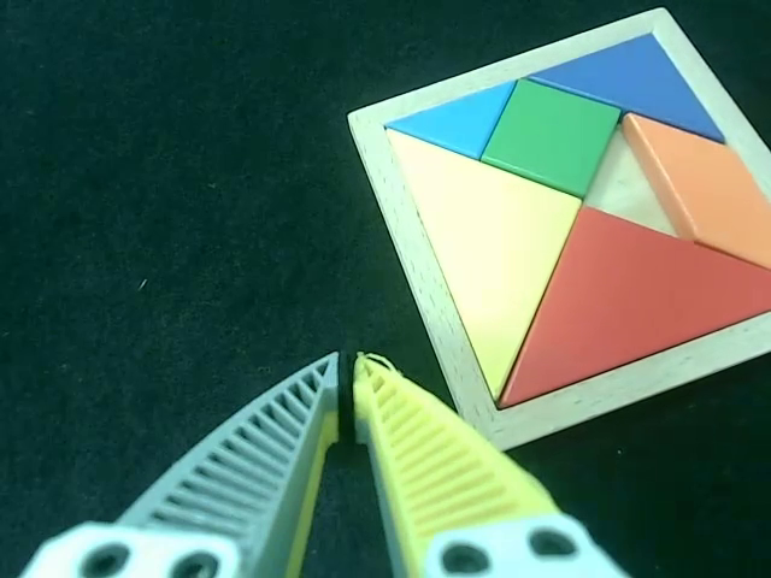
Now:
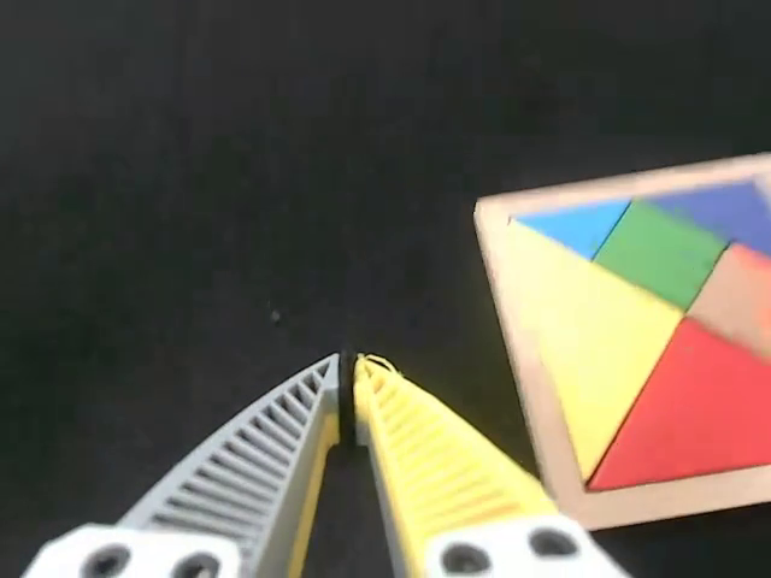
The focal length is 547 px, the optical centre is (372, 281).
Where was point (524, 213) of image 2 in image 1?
[401, 119]
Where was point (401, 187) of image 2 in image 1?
[262, 110]
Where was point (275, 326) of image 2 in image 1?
[140, 297]
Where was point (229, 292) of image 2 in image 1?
[81, 267]
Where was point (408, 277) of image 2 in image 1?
[283, 214]
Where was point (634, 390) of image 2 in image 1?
[536, 293]
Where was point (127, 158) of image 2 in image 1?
out of view
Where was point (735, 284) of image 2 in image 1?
[633, 158]
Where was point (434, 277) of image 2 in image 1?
[311, 209]
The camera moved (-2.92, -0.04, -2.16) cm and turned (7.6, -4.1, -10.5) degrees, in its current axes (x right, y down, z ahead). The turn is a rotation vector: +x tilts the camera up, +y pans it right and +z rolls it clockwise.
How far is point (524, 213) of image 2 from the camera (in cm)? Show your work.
Match in image 1: (401, 119)
Lens distortion: small
Without the rotation = (401, 119) rotated by (-7.6, 4.1, 10.5) degrees = (461, 205)
Parallax in x = 461 − 524 = -63 px
Pixels from centre = 461 − 372 = 89 px
Depth = (focal length × move right − pixels from centre × move ahead) / parallax = (547 × (-2.92) − 89 × (-2.16)) / (-63) = (-1597.24 − (-192.24)) / (-63) = -1405 / (-63) = 22.3 cm
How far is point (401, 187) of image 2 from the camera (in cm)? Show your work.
Match in image 1: (262, 110)
Lens distortion: small
Without the rotation = (262, 110) rotated by (-7.6, 4.1, 10.5) degrees = (330, 175)
Parallax in x = 330 − 401 = -71 px
Pixels from centre = 330 − 372 = -42 px
Depth = (focal length × move right − pixels from centre × move ahead) / parallax = (547 × (-2.92) − (-42) × (-2.16)) / (-71) = (-1597.24 − 90.72) / (-71) = -1687.96 / (-71) = 23.8 cm
